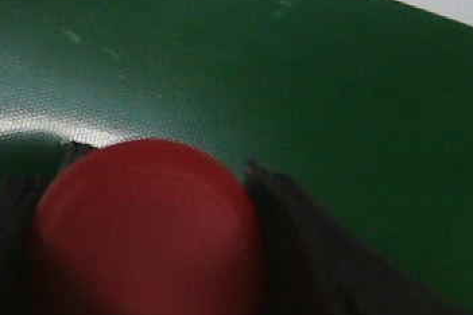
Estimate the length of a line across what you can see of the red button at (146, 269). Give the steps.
Real size: about 3.8 cm
Edge pixels: (28, 269), (260, 269)
Apparent size = 260 - 28 = 232 px
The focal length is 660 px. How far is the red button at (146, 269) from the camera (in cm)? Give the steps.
Distance = focal length * real size / apparent size = 660 * 3.8 / 232 = 10.8 cm
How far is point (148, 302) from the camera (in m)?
0.103
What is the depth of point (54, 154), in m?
0.174
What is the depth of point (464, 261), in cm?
18.8
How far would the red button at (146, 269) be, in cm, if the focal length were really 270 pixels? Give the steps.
Distance = focal length * real size / apparent size = 270 * 3.8 / 232 = 4.4 cm
